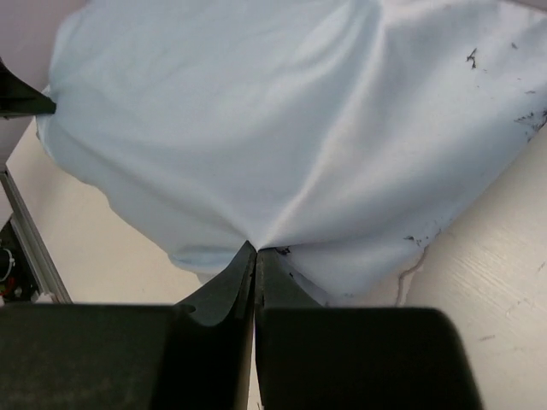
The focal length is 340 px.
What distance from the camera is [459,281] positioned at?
1.037 ft

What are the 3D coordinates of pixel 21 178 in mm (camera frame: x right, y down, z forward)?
(-574, -73, 754)

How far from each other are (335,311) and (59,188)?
0.778 meters

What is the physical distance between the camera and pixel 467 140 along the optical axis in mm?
245

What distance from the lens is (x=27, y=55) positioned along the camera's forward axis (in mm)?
741

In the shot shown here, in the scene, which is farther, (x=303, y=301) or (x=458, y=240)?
(x=458, y=240)

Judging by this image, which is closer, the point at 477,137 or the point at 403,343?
the point at 403,343

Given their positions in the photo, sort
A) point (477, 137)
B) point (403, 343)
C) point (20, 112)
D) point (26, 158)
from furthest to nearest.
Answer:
point (26, 158)
point (20, 112)
point (477, 137)
point (403, 343)

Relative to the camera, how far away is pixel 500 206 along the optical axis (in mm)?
312

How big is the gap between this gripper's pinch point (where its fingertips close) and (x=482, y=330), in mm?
264

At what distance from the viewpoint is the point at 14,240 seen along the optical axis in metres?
0.703

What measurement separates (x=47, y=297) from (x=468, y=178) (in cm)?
69.4

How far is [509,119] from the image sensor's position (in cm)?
24.6

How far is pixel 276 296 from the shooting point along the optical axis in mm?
84

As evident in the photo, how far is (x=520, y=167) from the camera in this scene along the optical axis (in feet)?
1.020

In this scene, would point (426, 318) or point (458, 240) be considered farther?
point (458, 240)

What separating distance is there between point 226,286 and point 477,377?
0.310 meters

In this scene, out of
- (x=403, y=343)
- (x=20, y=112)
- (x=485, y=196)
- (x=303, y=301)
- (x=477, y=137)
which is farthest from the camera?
(x=20, y=112)

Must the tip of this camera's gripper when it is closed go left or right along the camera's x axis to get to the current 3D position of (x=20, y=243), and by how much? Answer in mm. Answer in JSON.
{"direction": "left", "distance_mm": 519}

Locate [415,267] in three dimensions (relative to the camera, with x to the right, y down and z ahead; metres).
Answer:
(0.143, 0.058, 0.336)

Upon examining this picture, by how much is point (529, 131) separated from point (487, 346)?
0.614ft

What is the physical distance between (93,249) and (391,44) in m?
0.553

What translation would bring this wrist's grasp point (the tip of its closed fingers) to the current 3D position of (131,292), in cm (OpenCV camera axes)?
(-21.6, 11.2, 36.9)

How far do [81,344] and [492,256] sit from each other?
0.356m

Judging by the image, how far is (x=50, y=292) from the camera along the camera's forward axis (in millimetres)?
614

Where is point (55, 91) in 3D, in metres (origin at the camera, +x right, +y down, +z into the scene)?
(-0.361, -0.196, 0.549)

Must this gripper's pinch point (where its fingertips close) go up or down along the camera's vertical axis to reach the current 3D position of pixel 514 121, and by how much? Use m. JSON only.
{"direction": "up", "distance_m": 0.082}
